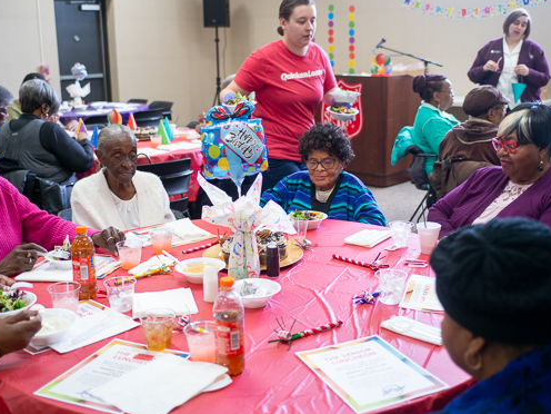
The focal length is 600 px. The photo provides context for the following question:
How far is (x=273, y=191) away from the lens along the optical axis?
3103 millimetres

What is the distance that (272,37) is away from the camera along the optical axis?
9.59 m

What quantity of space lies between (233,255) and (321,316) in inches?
16.1

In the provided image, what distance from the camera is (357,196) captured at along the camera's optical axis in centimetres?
300

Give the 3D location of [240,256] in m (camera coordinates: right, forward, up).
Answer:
(-0.12, 2.10, -0.17)

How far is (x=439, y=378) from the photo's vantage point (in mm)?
1501

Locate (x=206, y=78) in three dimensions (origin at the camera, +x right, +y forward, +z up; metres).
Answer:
(-1.24, 10.54, 2.29)

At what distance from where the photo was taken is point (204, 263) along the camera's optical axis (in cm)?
225

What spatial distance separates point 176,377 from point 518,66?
17.5 ft

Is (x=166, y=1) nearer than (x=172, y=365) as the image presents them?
No

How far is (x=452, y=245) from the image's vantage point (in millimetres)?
1055

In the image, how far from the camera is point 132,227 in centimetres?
295

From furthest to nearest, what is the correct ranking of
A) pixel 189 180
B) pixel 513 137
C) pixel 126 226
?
pixel 189 180
pixel 126 226
pixel 513 137

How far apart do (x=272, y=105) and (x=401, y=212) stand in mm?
2610

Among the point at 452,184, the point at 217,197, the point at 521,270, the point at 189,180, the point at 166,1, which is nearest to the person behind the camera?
the point at 521,270

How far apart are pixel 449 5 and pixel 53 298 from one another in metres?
6.87

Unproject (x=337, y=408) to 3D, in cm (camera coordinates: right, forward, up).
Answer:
(14, 138, -46)

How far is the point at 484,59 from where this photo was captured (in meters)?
6.08

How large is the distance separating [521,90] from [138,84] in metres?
6.21

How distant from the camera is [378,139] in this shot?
6857 mm

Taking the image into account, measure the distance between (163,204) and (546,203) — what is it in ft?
5.85

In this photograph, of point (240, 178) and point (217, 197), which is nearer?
point (217, 197)

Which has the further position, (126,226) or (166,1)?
(166,1)
